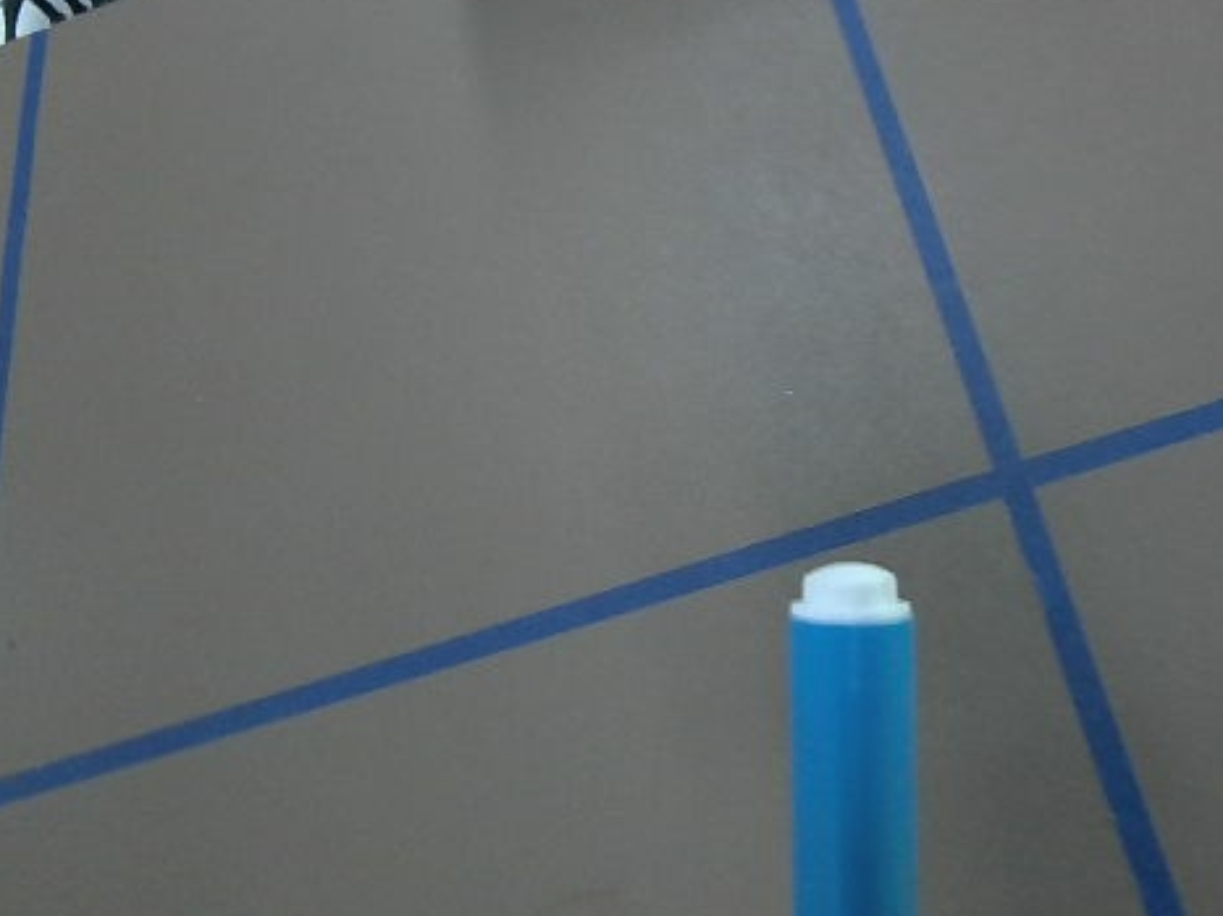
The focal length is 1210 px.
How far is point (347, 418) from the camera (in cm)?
53.7
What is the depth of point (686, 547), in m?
0.46
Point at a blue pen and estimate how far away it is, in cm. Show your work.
Position in the image: (851, 628)
Edge pixels: (796, 778), (914, 776)
Size in the image = √((914 − 796)² + (778 − 776)²) = 118 px
Actual size ≈ 1.6 cm
Distance = focal length × actual size / size in the image = 1210 × 1.6 / 118 = 16.4 cm
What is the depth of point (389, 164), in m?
0.61
